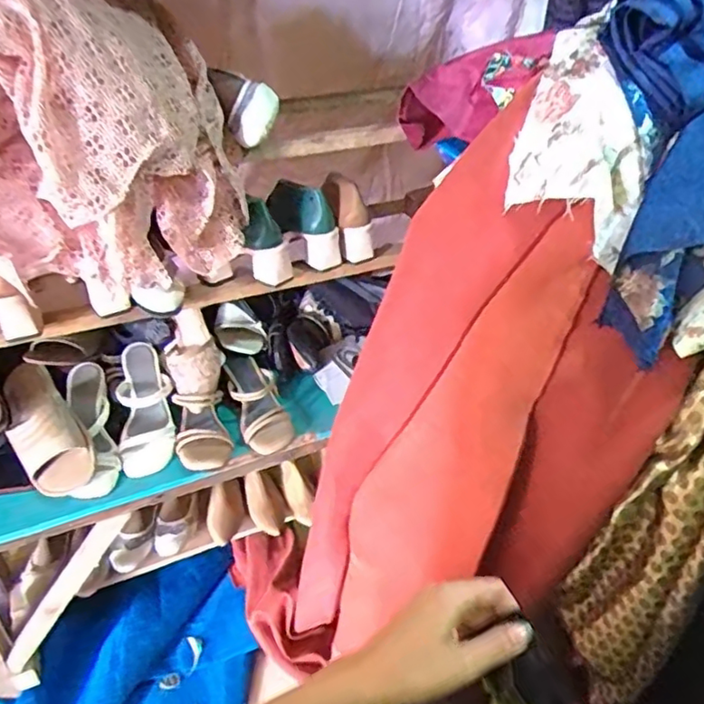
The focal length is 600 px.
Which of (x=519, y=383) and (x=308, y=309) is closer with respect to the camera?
(x=519, y=383)

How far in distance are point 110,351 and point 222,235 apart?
383mm

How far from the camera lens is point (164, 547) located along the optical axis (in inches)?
47.89

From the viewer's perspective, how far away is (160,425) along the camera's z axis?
0.979 meters

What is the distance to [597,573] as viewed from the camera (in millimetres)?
859

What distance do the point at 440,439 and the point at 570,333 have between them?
23.3 centimetres

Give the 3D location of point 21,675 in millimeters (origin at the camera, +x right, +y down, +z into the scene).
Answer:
(-578, 565, 1046)

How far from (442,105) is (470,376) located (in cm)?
37.5

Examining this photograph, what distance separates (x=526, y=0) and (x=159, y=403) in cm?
118.6

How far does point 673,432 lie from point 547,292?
0.221 meters

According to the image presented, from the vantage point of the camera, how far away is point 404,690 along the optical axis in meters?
0.376

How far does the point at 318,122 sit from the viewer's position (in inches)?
41.35

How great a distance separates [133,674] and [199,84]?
1.129 metres

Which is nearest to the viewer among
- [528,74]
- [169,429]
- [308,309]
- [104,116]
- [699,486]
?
[104,116]

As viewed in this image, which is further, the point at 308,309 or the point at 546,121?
the point at 308,309

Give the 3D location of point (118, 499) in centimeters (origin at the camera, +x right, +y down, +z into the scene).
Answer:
(-35.3, 22.2, 90.3)

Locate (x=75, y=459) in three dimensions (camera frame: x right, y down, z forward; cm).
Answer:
(-40.7, 15.8, 88.2)

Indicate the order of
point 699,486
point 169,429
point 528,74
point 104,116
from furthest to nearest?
1. point 169,429
2. point 528,74
3. point 699,486
4. point 104,116

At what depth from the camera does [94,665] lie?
1.206m

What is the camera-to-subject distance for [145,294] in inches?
33.16

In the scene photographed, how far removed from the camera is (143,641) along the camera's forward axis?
1.256 metres

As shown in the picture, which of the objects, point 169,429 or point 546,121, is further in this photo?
point 169,429

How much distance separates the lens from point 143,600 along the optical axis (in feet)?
4.259
